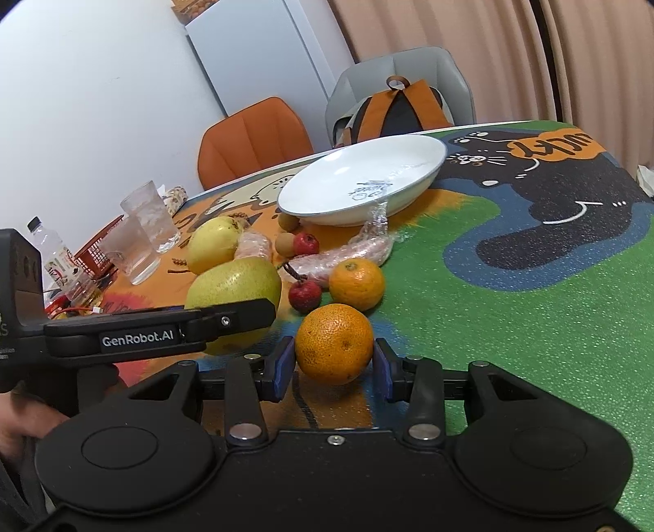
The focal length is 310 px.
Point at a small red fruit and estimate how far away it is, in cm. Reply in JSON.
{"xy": [305, 244], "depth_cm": 29.1}
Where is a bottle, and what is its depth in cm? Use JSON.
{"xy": [78, 290], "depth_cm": 43.2}
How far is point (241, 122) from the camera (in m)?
1.131
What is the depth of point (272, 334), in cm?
23.6
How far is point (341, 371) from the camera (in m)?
0.129
